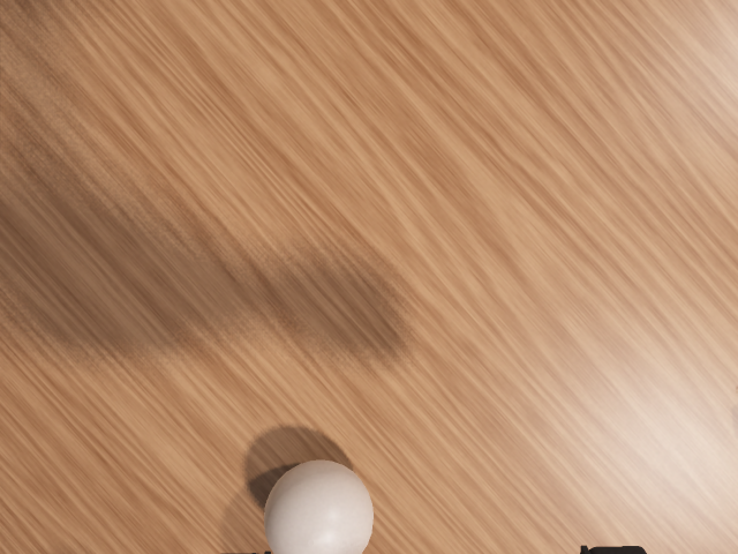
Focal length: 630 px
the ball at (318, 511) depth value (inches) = 8.4
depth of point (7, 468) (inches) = 10.1
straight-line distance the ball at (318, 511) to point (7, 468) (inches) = 5.4
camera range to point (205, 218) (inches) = 9.7
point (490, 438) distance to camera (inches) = 9.7
